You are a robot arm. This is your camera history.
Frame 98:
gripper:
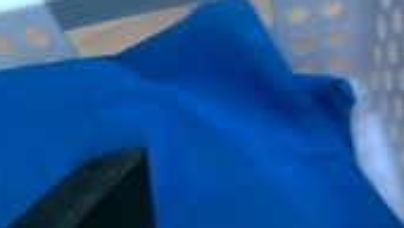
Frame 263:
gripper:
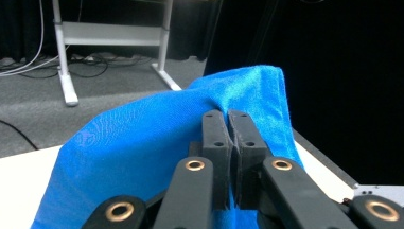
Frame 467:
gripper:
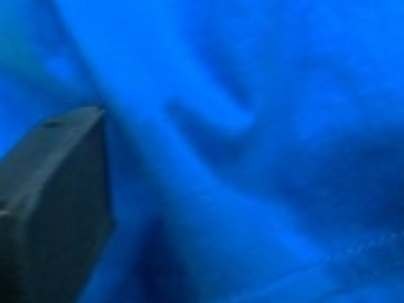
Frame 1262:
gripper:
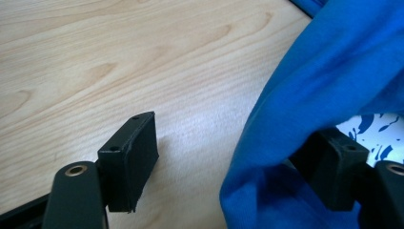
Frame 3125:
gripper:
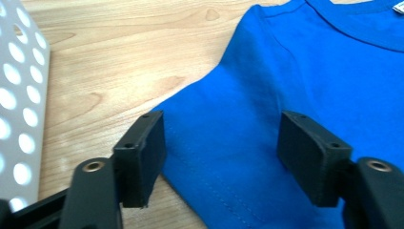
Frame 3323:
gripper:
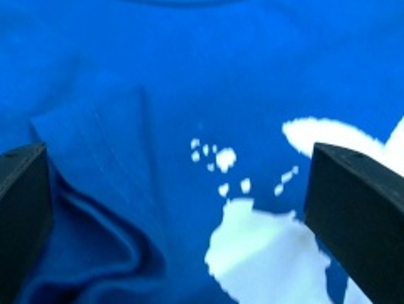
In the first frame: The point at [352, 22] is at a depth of 0.208 meters.
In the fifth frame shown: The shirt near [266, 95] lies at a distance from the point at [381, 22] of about 0.139 meters.
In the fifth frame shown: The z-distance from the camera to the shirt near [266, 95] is 0.107 meters.
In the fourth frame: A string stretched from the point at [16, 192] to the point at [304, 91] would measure 0.137 meters.
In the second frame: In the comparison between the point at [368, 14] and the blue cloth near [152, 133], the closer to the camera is the blue cloth near [152, 133].
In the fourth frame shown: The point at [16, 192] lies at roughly 0.098 meters from the camera.
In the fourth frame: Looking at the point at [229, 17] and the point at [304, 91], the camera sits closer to the point at [304, 91].
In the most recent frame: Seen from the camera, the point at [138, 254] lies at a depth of 0.087 meters.
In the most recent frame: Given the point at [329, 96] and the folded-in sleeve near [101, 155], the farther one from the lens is the point at [329, 96].
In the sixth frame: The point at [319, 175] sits 0.092 meters from the camera.
